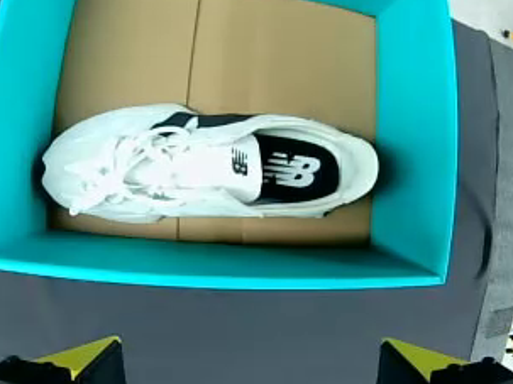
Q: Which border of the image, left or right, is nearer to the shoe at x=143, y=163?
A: left
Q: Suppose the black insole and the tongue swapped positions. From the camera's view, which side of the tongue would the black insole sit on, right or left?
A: left
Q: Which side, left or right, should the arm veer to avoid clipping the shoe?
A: right
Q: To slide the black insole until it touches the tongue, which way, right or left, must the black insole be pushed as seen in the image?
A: left
